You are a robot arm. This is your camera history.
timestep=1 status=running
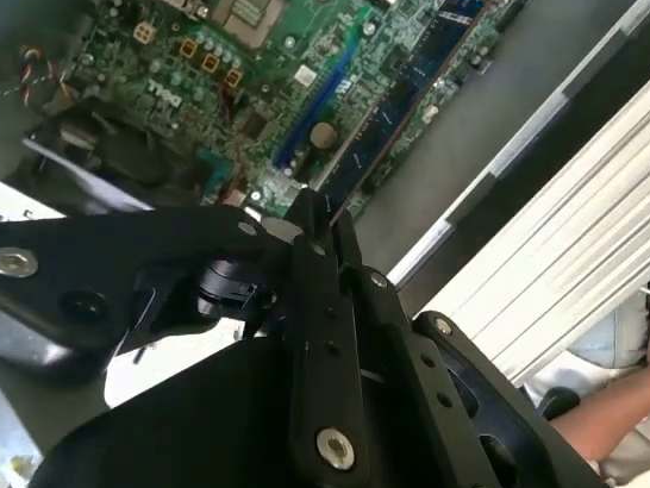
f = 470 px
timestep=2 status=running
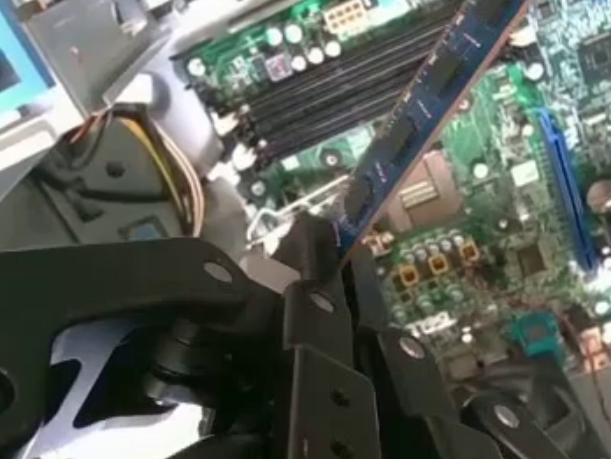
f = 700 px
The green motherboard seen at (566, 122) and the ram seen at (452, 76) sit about 10 inches from each other.
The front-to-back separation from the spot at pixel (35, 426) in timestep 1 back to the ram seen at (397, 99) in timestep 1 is 3 inches.
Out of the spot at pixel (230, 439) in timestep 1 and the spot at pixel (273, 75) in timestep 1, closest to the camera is the spot at pixel (230, 439) in timestep 1.
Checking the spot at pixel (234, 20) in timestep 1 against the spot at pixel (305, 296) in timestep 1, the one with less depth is the spot at pixel (305, 296) in timestep 1.
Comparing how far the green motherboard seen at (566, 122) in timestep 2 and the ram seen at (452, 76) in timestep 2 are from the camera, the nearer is the ram.
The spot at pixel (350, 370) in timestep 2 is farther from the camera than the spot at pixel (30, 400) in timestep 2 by 1 inch.
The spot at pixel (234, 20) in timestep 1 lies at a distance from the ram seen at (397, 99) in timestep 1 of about 9 inches.
